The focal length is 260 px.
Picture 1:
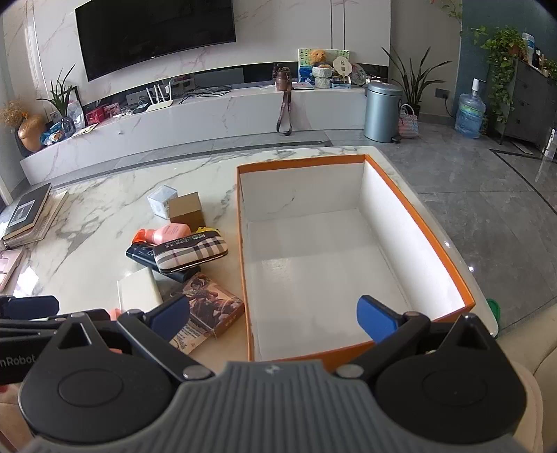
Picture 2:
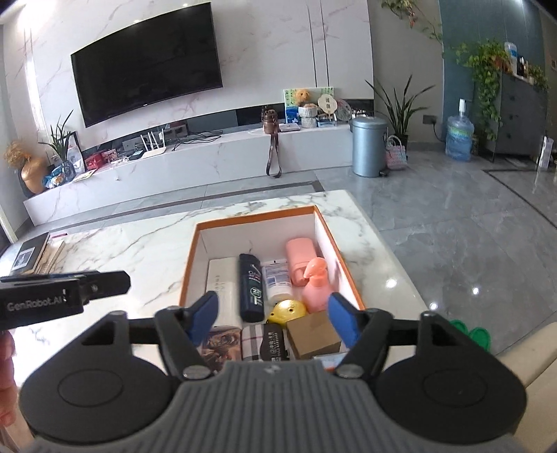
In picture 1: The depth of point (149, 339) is 6.7 cm.
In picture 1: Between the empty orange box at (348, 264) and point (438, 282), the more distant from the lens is the empty orange box at (348, 264).
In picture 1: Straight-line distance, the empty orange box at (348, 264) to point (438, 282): 15.4 cm.
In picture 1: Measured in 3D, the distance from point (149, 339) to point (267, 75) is 209.5 cm.
